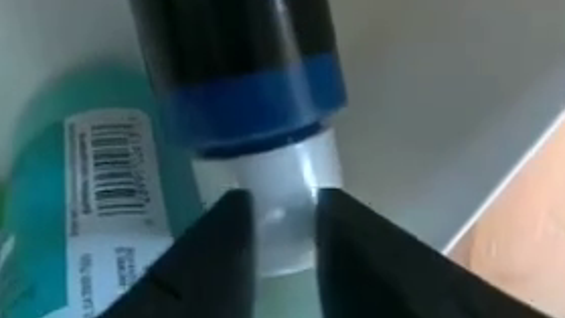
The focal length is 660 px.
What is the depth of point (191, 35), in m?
0.103
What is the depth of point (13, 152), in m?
0.170
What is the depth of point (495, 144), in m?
0.104
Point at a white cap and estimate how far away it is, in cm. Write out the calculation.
Pixel: (286, 173)
Opposite edges: (264, 153), (292, 271)
Span in the image = √((292 - 264)² + (271 - 153)²) = 121 px
True span ≈ 2.0 cm
Depth = focal length · true span / span in the image = 660 · 2.0 / 121 = 10.9 cm
